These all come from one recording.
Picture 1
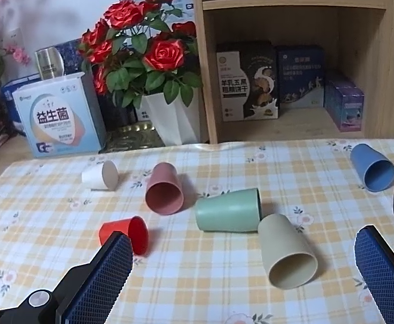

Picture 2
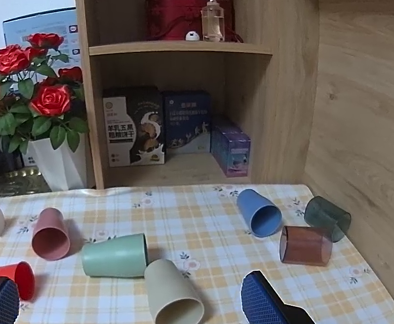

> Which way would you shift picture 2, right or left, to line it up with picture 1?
right
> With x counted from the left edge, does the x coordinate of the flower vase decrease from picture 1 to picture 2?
yes
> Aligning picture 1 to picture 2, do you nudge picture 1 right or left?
left
